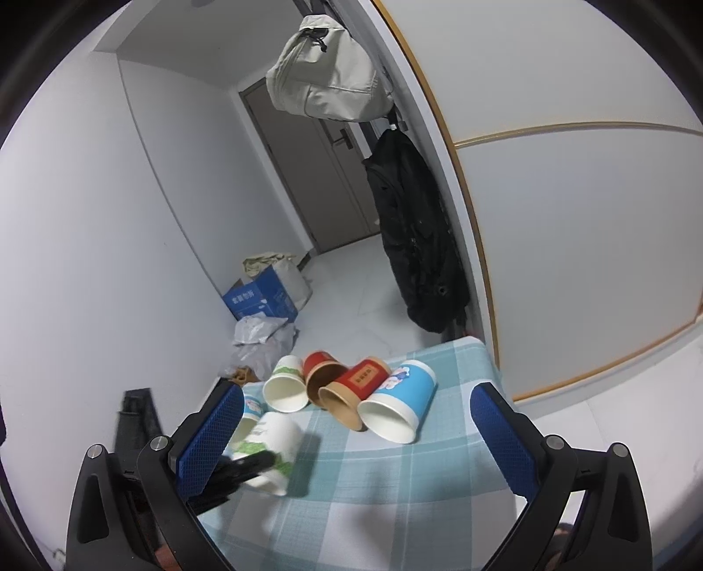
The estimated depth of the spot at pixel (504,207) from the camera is 0.33 metres.
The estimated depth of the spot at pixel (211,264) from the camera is 1.48 metres.
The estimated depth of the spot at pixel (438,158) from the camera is 0.32 metres.
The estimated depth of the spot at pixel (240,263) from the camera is 1.76 metres.
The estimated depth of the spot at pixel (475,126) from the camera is 0.28 metres.
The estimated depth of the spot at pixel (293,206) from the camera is 2.59 metres.
